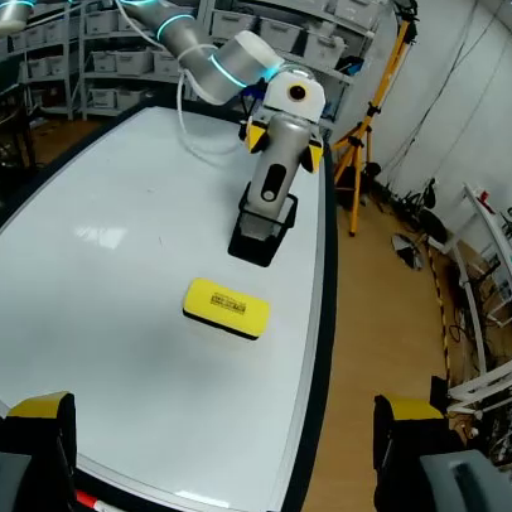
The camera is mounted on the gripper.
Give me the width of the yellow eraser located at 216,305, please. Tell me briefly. Around 5.3 centimeters across.
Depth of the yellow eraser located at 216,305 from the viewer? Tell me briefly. That's 34.1 centimeters.
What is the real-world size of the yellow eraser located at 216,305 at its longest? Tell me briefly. Maybe 10.9 centimeters.
